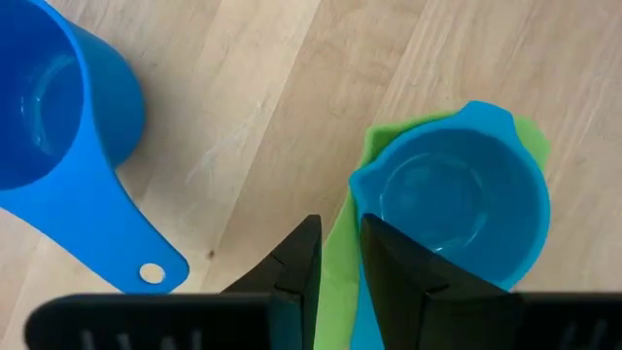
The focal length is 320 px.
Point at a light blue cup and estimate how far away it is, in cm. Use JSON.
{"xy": [452, 184], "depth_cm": 13.3}
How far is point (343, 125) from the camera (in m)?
0.153
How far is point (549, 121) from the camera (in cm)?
14.6
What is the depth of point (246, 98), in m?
0.157
